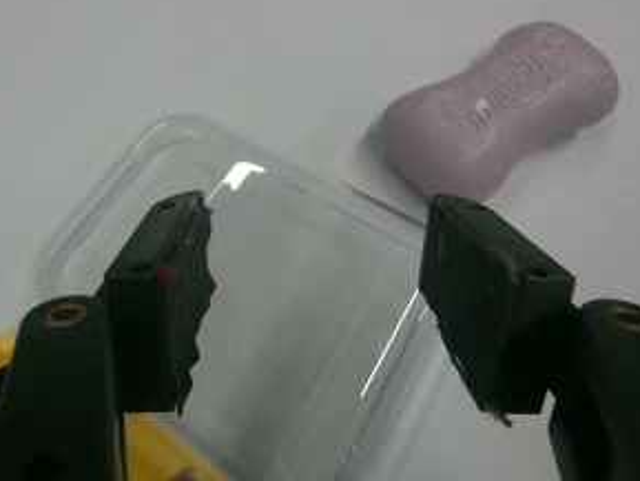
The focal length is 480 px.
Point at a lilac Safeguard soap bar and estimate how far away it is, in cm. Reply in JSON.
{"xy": [470, 123], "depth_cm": 16.7}
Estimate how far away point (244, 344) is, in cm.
16.9
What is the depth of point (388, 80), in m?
0.215
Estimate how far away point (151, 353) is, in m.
0.076
